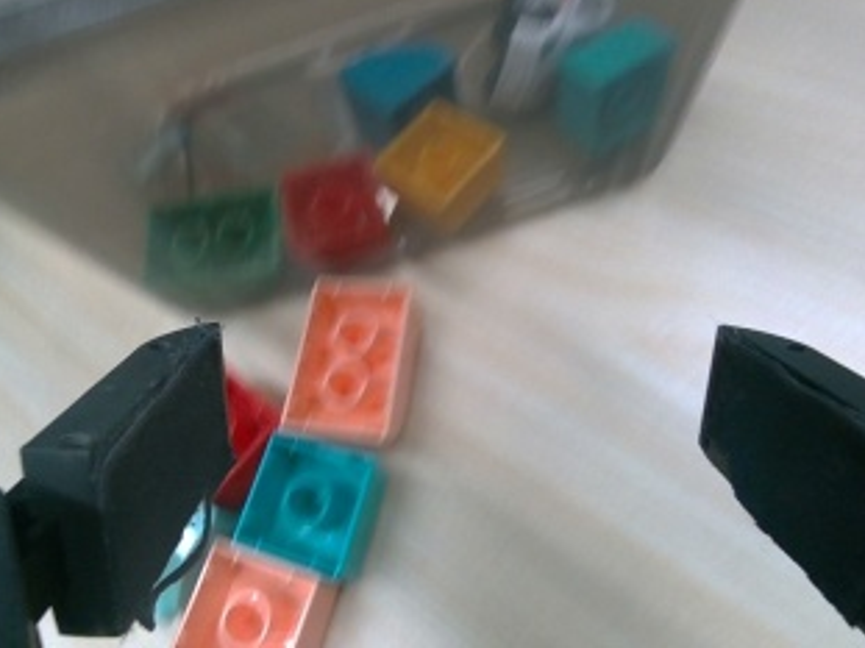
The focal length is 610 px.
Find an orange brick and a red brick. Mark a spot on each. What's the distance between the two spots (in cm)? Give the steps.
Orange brick: pixel (354, 360), depth ~ 18.1 cm
Red brick: pixel (246, 426), depth ~ 18.0 cm
Offset across the image ~ 3.8 cm
Depth offset = 18.1 - 18.0 = 0.1 cm
Total distance = sqrt(offset across the image**2 + depth offset**2) = sqrt(3.8**2 + 0.1**2) = 3.8 cm
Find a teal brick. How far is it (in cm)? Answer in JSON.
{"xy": [312, 504], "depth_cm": 17.0}
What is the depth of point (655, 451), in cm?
17.5
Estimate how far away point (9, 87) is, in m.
0.114
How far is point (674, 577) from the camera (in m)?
0.160
